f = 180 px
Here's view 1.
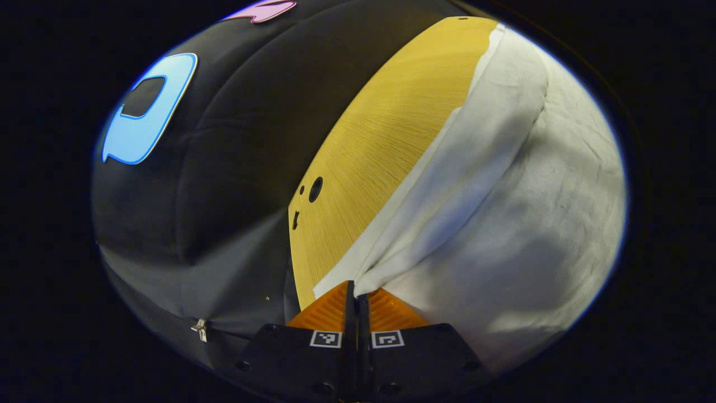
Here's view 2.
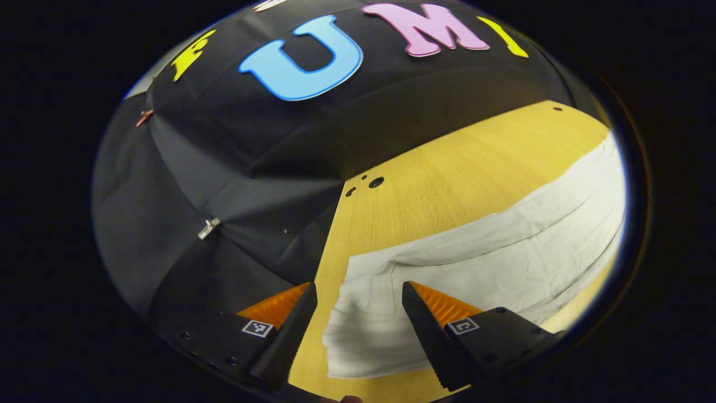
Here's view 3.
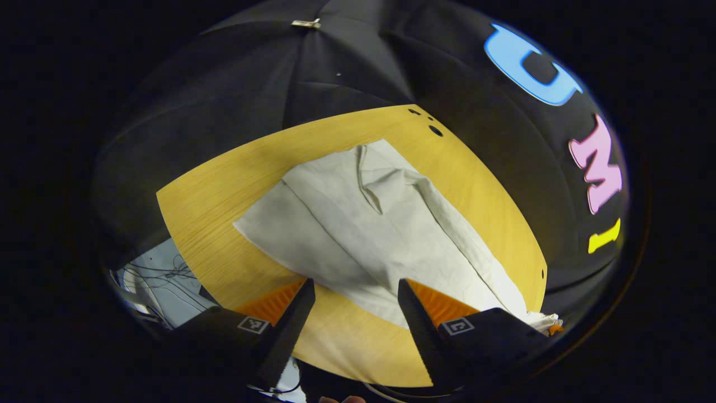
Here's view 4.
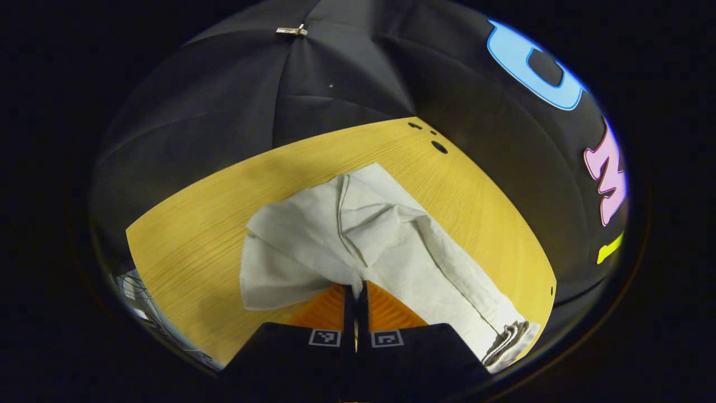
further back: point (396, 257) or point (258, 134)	point (258, 134)
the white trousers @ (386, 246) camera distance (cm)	17
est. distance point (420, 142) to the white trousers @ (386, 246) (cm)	34
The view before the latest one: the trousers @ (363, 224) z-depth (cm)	19
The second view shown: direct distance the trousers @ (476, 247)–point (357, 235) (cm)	25
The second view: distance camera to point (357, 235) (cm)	39
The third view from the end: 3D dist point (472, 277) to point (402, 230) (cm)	17
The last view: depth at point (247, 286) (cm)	11
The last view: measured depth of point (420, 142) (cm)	40
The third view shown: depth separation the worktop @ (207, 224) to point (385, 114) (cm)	27
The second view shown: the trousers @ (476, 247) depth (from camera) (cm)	19
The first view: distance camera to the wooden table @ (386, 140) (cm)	19
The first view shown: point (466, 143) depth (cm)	9
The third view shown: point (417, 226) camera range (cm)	22
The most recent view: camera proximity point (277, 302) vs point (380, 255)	point (277, 302)
